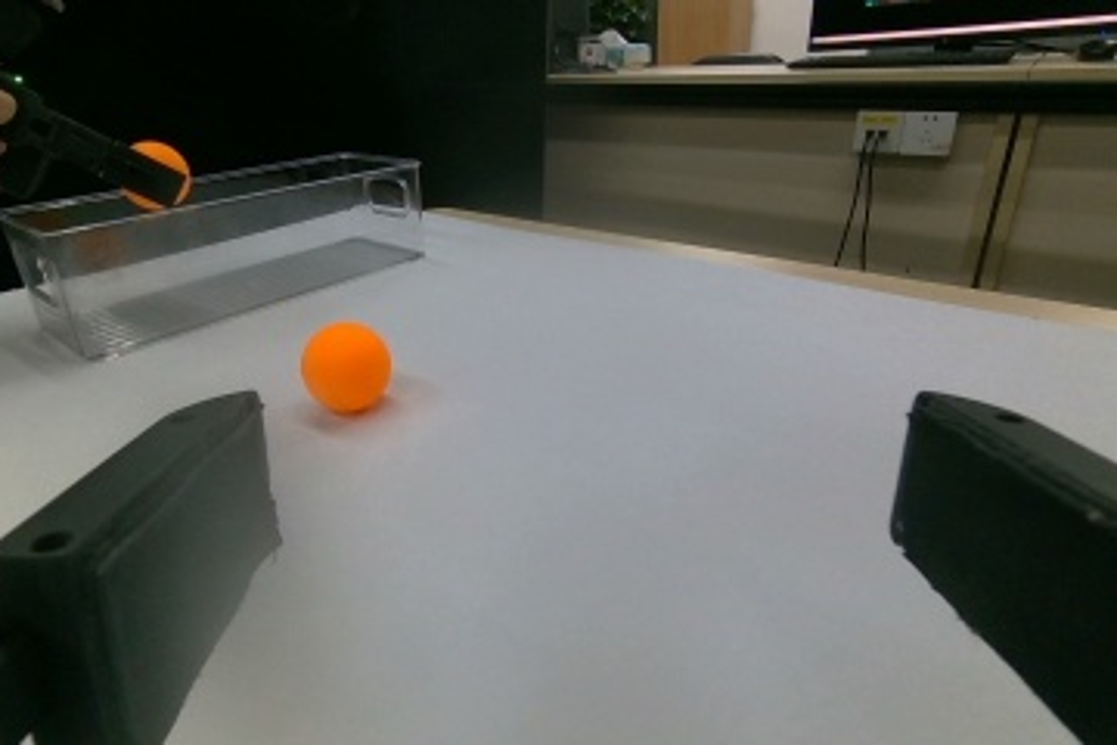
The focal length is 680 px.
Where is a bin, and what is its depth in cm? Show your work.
Location: (237, 252)
Edge pixels: (25, 288), (420, 222)
Size in the image = √((420 - 25)² + (288 - 222)²) = 400 px
True size ≈ 25.5 cm
Depth = focal length × true size / size in the image = 680 × 25.5 / 400 = 43.4 cm
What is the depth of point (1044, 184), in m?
1.239
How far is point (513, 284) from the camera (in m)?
0.461
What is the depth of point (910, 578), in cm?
19.9
